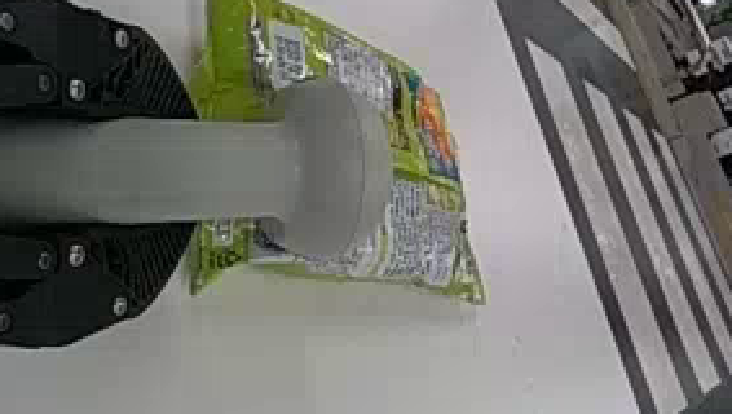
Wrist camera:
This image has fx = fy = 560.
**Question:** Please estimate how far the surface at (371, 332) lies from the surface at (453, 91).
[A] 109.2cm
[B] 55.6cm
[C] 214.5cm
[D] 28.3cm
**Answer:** [D] 28.3cm

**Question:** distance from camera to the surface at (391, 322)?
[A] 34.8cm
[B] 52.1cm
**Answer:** [A] 34.8cm

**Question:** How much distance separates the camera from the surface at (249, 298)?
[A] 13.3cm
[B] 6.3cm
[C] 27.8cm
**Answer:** [C] 27.8cm

